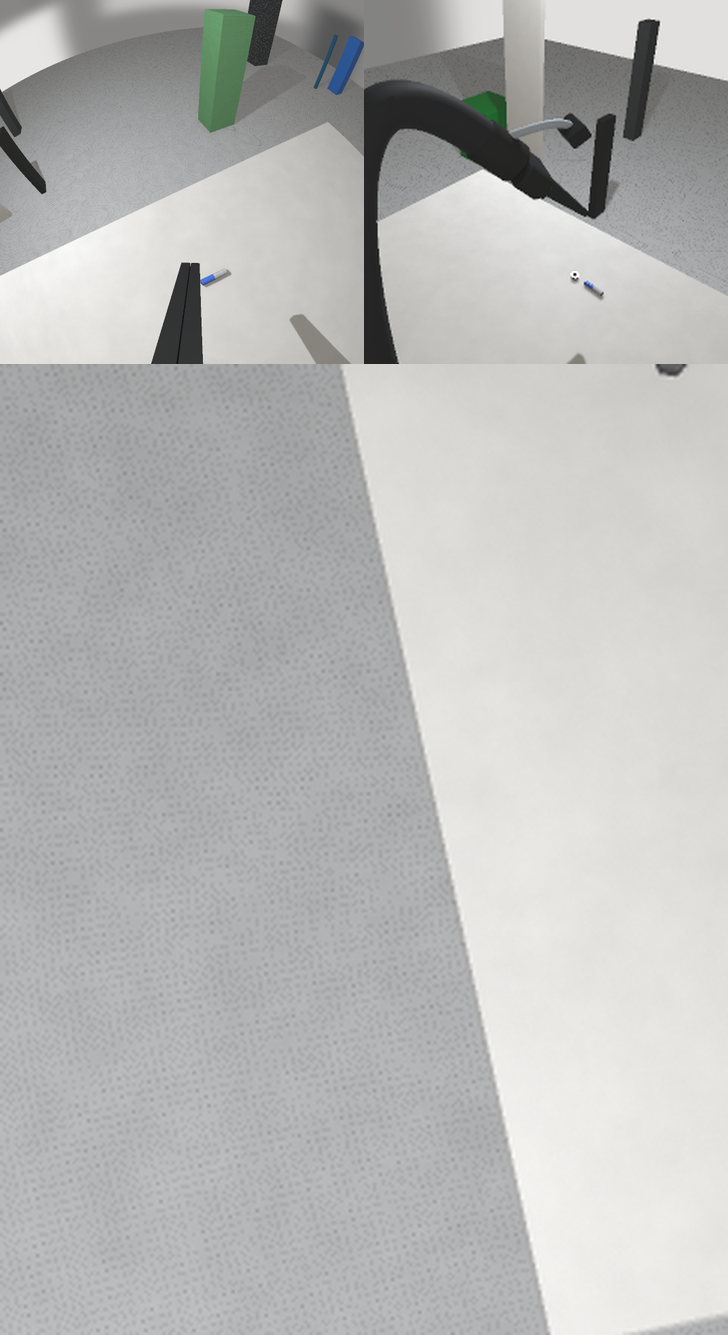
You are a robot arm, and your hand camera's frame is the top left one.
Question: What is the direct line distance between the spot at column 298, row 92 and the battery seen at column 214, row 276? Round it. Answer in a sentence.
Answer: The actual distance between the spot at column 298, row 92 and the battery seen at column 214, row 276 is close to 2.79 meters.

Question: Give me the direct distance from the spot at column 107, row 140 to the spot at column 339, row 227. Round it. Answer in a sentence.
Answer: The actual distance between the spot at column 107, row 140 and the spot at column 339, row 227 is close to 1.82 meters.

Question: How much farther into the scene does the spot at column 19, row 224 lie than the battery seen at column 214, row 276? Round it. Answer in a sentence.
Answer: The camera's distance to the spot at column 19, row 224 is greater than its distance to the battery seen at column 214, row 276 by 1.03 meters.

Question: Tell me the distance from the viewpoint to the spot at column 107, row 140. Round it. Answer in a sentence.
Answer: The distance between the lens and the spot at column 107, row 140 is 1.78 meters.

